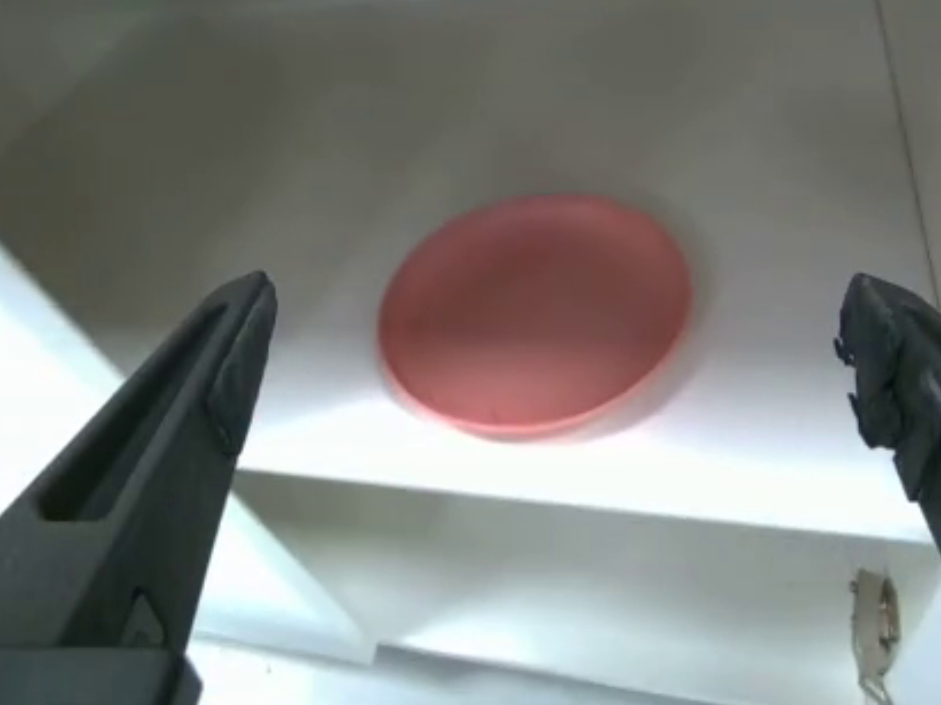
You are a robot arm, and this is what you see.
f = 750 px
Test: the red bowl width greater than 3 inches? yes
